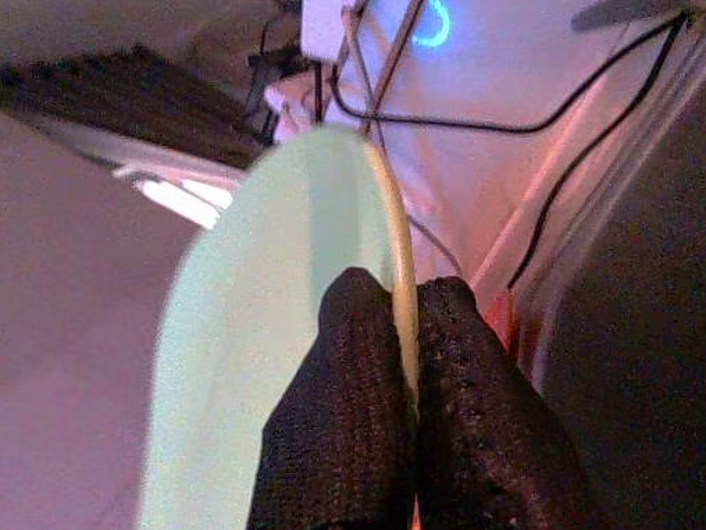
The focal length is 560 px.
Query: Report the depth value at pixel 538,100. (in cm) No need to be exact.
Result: About 47 centimeters from the camera.
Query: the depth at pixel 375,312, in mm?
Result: About 80 millimeters.
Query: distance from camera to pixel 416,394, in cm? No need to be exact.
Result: About 7 centimeters from the camera.
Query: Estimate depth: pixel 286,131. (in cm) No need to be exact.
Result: Depth: 60 centimeters.
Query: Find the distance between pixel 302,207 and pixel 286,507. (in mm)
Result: approx 117 millimeters
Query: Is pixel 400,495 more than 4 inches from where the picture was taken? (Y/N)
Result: N
